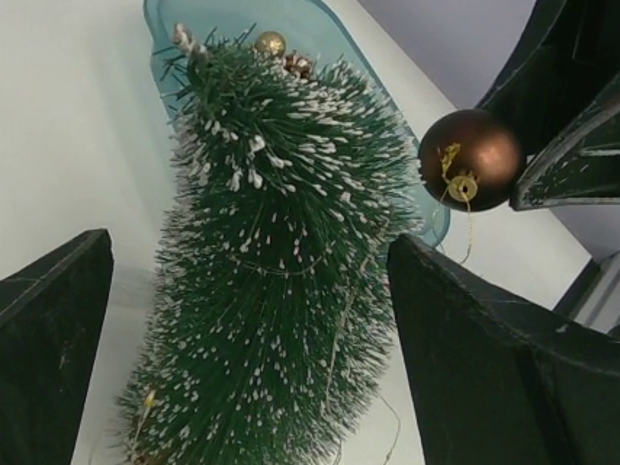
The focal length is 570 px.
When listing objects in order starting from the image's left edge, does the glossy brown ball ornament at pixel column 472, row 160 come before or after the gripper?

After

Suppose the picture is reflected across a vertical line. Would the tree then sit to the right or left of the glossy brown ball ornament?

Right

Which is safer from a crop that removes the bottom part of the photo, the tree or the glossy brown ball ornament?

The glossy brown ball ornament

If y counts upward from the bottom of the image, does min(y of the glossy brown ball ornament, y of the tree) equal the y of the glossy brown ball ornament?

No

